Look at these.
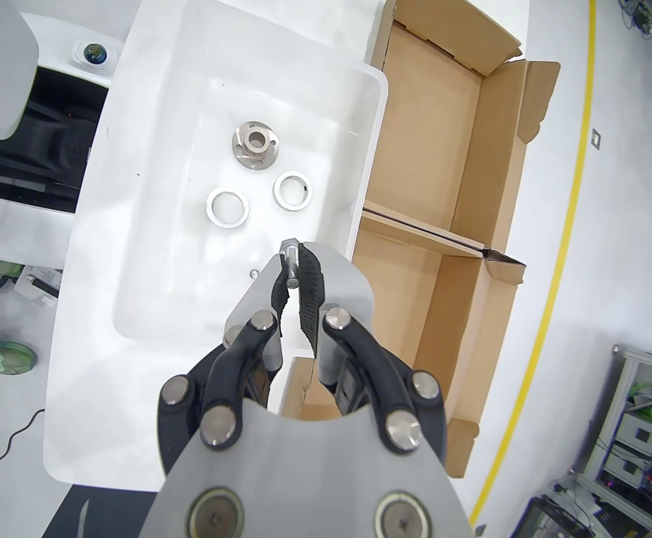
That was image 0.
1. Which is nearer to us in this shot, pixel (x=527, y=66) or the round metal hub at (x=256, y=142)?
the round metal hub at (x=256, y=142)
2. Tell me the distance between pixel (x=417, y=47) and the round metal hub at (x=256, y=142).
294 mm
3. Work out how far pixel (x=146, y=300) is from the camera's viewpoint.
267 mm
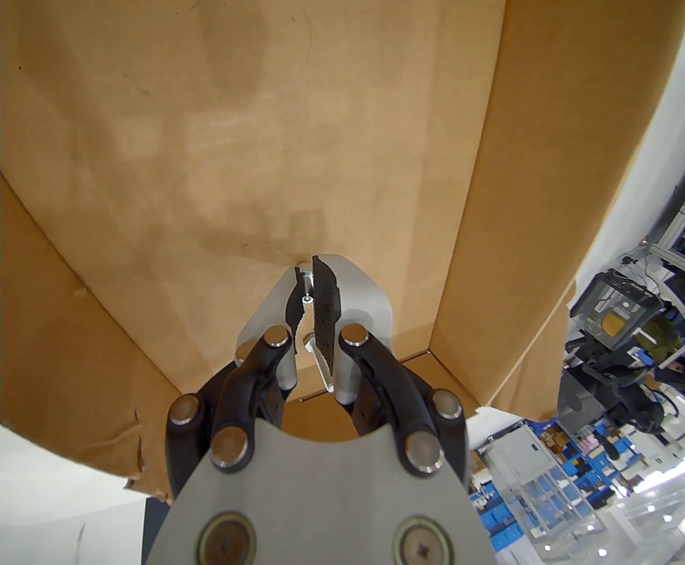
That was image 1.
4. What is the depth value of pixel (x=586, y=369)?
2564 mm
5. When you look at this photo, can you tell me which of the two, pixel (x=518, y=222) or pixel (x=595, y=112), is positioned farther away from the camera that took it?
pixel (x=518, y=222)
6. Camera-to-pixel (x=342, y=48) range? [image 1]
93 mm
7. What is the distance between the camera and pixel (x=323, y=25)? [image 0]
313 mm
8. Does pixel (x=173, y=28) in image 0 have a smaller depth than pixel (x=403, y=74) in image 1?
no
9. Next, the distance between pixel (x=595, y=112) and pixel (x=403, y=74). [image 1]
76 mm
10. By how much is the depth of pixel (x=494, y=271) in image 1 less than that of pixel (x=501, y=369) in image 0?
1288 mm
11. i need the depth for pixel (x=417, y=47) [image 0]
349 mm
